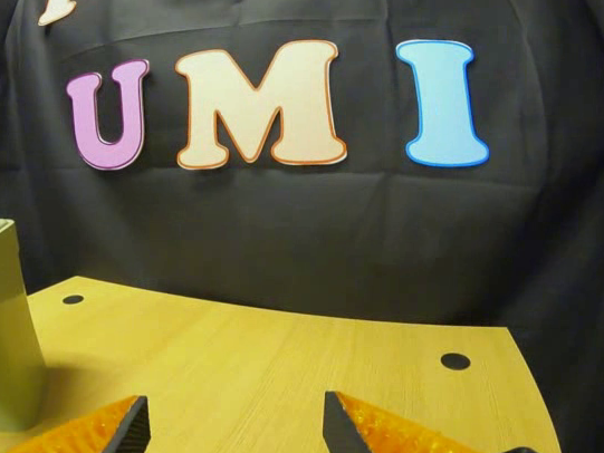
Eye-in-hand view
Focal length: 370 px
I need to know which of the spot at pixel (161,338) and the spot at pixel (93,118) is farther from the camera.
the spot at pixel (93,118)
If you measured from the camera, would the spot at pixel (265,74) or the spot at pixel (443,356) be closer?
the spot at pixel (443,356)
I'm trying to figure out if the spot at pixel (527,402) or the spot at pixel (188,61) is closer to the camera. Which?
the spot at pixel (527,402)
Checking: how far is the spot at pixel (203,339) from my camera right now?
59.5 cm
